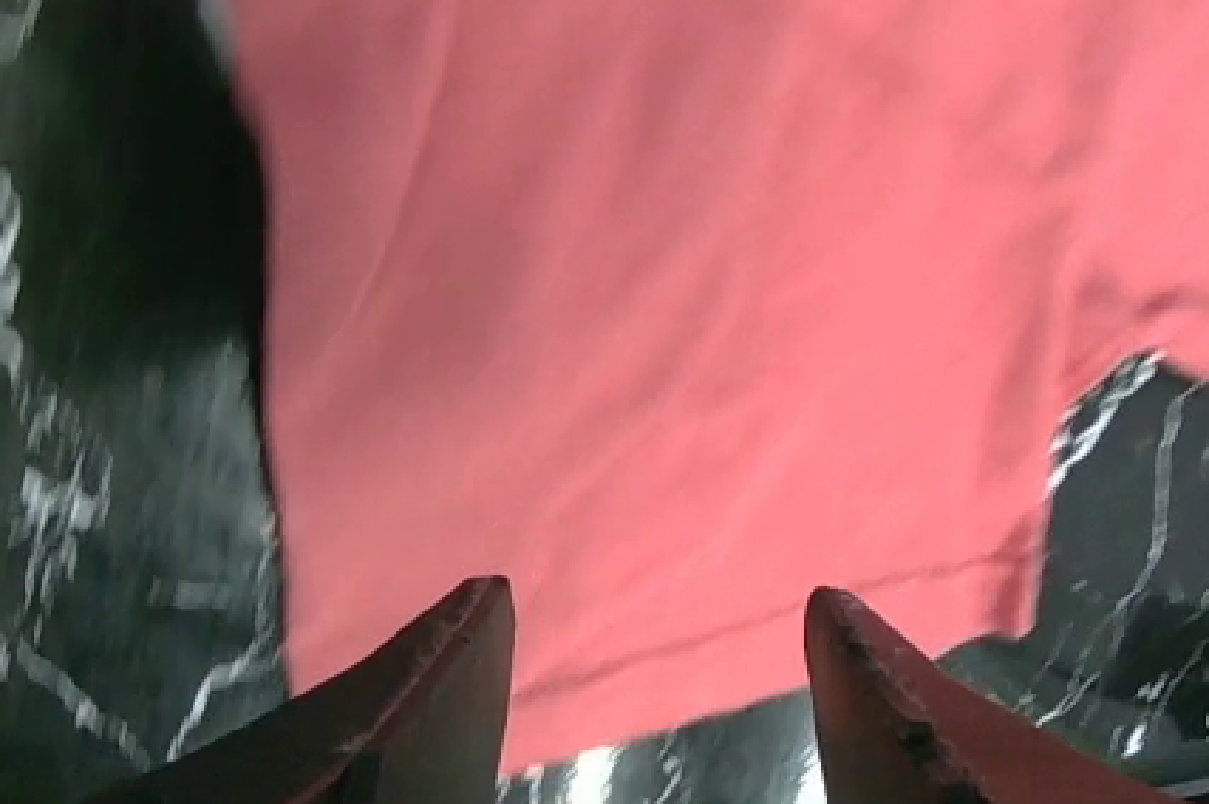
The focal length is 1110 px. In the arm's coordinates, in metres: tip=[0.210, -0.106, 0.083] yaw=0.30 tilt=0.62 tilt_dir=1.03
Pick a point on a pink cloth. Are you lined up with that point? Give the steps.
Pink cloth: pixel (746, 137)
Spot straight below the gripper: (478, 410)
Error right in the image ~ 0.054 m
Error up in the image ~ 0.047 m
Image right, in the arm's axes = (cos(yaw), sin(yaw)) = (cos(0.30), sin(0.30)) = (0.955, 0.296)
Image up, in the arm's axes = (-sin(yaw), cos(yaw)) = (-0.296, 0.955)
Move = error right * image right + error up * image up = 0.054 * (0.955, 0.296) + 0.047 * (-0.296, 0.955) = (0.038, 0.061) m
New position = tip + move = (0.210, -0.106) + (0.038, 0.061) = (0.248, -0.045) m
Length of the move = sqrt(0.038**2 + 0.061**2) = 0.072 m
Lined up (within 0.02 m)? 0.072 >= 0.02, so no
